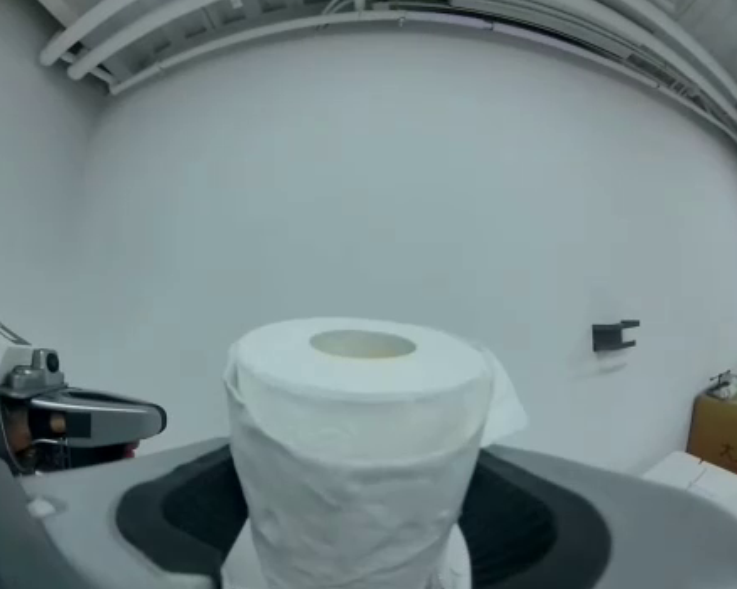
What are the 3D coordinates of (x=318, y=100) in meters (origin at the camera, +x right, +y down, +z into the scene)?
(-0.175, -0.756, 0.854)

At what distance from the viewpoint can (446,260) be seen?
798mm

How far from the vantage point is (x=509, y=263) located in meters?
0.81

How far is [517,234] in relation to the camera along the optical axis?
823 mm

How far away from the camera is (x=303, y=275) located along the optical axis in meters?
0.76

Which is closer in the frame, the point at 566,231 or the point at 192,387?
the point at 192,387

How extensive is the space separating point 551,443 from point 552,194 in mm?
919

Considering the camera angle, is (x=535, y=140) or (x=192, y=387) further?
(x=535, y=140)

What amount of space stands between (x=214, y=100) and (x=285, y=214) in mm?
697

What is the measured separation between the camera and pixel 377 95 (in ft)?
2.85

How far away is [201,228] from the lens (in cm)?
76.6

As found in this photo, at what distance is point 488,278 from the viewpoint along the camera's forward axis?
0.80 metres

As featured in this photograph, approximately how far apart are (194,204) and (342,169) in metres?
0.54

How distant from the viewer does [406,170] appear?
0.83m

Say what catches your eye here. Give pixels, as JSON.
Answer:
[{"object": "new toilet paper roll", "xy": [354, 465]}]

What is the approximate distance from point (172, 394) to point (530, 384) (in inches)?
48.10

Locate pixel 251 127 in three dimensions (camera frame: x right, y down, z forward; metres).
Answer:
(-0.429, -0.650, 0.827)
